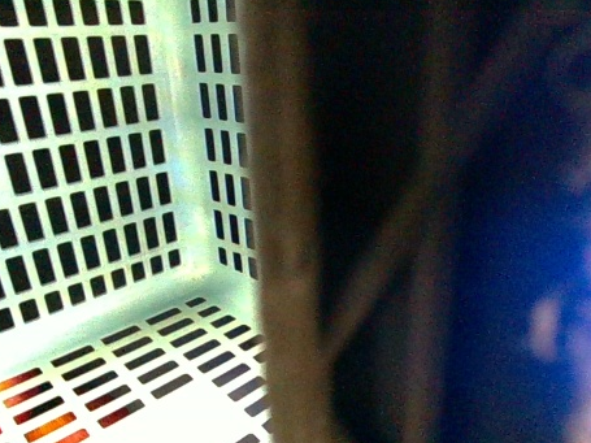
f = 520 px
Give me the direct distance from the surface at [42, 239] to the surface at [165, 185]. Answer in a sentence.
Measured in 3D, the distance from the surface at [42, 239] to the surface at [165, 185] is 7.6 cm.
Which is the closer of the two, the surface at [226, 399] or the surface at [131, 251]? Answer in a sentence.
When the surface at [226, 399] and the surface at [131, 251] are compared by distance to the camera, the closer is the surface at [226, 399].
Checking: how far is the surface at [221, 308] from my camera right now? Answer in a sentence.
The surface at [221, 308] has a depth from the camera of 31.6 cm.
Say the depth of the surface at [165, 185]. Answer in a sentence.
The surface at [165, 185] lies at roughly 32.7 cm from the camera.
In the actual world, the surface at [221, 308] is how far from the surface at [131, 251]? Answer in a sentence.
In the real scene, the surface at [221, 308] and the surface at [131, 251] are separated by 6.4 cm, point to point.
